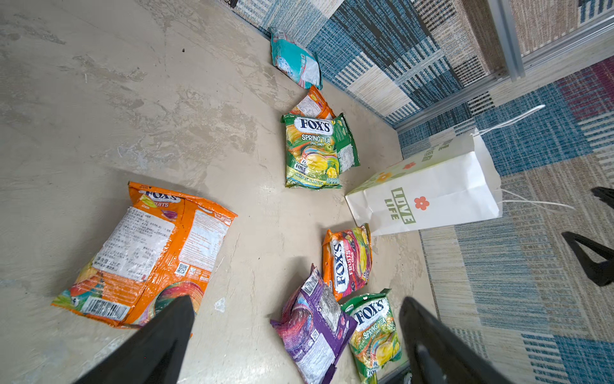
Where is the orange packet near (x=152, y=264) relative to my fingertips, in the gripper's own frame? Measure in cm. 15.0 cm left, 8.1 cm down, 10.3 cm forward.
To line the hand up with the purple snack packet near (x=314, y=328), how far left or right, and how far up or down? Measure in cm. 2.7 cm right, 24.6 cm down.
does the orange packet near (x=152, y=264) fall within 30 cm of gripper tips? Yes.
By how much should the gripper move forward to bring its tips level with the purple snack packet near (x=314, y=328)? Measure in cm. Approx. 14.1 cm.
